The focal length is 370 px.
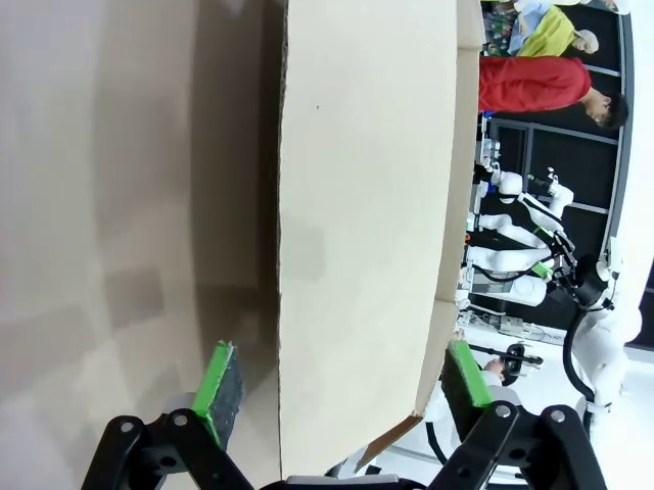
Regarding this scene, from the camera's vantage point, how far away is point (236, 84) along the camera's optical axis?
0.180 meters

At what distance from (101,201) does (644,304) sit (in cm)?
553.1

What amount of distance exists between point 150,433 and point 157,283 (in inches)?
3.26

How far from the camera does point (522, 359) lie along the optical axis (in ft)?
5.745

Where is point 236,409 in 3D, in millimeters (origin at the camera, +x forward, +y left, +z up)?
(128, 34, -60)

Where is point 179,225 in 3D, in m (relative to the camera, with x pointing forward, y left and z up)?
(0.166, 0.070, 0.012)

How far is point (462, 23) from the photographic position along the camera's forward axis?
0.352 metres

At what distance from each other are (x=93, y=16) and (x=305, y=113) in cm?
9.5

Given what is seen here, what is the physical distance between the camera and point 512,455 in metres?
0.090

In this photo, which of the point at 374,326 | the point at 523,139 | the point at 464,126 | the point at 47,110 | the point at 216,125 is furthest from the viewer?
the point at 523,139

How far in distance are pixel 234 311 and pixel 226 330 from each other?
0.012 m

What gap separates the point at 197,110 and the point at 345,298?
0.118m

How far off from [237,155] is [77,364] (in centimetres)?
13.3

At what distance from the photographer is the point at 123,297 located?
0.468ft

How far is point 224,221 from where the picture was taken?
194 mm

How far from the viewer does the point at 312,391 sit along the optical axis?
0.609ft

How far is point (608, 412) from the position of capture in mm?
581

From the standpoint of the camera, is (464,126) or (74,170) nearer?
(74,170)

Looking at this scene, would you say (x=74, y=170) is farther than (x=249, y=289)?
No

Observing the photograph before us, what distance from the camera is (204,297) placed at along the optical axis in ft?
0.624

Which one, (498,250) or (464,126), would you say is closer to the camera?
(464,126)

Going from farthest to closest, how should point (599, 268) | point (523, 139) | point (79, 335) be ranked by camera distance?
point (523, 139) → point (599, 268) → point (79, 335)

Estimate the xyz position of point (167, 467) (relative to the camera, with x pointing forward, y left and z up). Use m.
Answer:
(0.090, 0.048, -0.064)
